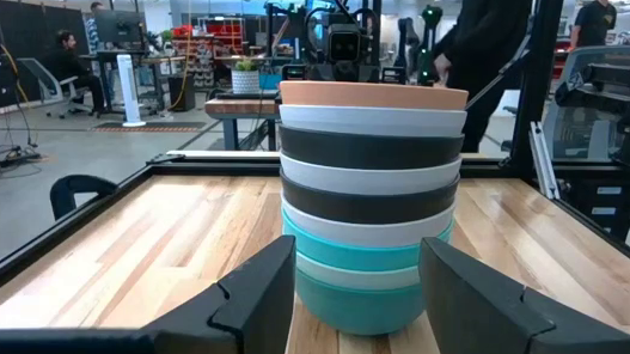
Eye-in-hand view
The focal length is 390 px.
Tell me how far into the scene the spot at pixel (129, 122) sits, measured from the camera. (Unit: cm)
Approximately 556.5 cm.
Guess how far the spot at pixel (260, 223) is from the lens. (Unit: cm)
Roughly 57.2 cm.
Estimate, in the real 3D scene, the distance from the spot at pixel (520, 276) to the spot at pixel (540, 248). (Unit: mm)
90 mm
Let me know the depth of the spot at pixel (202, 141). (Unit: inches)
The spot at pixel (202, 141) sits about 185.7 in away.
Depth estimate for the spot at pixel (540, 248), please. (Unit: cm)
Around 48.9 cm.
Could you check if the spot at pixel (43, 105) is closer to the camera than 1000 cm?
Yes
